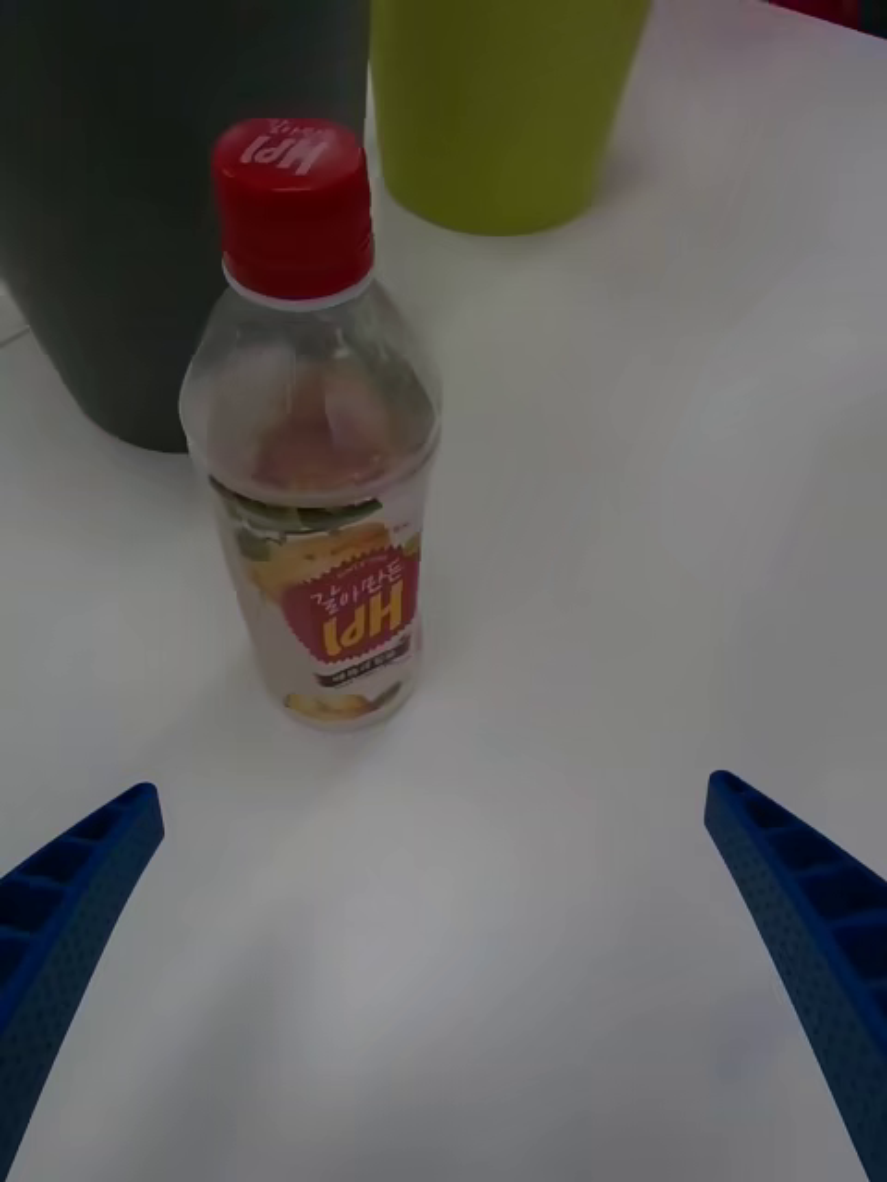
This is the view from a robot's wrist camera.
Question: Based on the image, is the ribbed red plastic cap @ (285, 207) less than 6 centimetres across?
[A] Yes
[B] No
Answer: A

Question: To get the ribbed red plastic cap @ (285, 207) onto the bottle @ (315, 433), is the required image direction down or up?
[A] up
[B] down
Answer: B

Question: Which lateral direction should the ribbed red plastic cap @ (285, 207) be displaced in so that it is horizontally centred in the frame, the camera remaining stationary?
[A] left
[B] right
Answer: B

